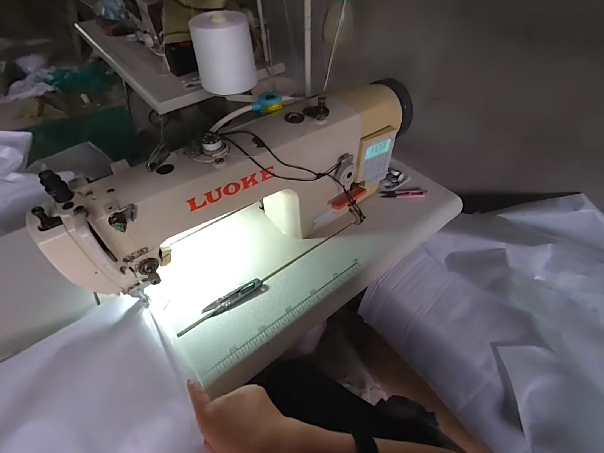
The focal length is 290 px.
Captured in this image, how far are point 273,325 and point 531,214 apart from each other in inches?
27.99

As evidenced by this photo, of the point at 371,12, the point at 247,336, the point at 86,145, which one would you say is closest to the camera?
the point at 247,336

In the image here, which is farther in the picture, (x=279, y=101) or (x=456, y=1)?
(x=456, y=1)

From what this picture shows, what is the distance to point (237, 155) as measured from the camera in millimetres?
386

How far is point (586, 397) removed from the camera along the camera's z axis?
50.2cm

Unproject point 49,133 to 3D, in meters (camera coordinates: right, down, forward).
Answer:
(-1.813, -0.668, 2.098)

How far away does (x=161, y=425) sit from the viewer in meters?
0.373

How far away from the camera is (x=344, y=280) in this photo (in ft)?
1.685

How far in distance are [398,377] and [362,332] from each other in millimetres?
188

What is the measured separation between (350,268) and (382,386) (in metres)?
0.779

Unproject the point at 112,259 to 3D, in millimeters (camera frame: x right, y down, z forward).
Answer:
(-225, 39, 347)

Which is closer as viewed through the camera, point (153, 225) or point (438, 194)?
point (153, 225)

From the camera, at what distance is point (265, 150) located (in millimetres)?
399

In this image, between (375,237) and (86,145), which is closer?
(375,237)

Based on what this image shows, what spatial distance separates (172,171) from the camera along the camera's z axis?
0.363 meters

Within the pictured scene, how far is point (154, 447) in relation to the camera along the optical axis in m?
0.361

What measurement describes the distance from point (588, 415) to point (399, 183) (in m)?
0.534

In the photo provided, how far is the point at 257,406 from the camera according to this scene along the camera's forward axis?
12.60 inches

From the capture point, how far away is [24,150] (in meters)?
1.101

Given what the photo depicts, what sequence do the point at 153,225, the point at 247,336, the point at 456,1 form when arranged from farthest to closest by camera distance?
1. the point at 456,1
2. the point at 247,336
3. the point at 153,225

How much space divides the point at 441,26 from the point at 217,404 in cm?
103.8

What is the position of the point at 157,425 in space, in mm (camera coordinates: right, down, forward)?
(-184, 254, 373)

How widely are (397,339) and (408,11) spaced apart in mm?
928
